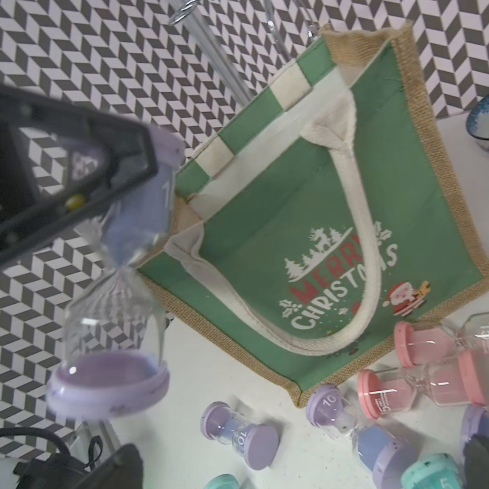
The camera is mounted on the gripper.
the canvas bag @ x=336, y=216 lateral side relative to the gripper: right
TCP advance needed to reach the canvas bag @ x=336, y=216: 17.4cm
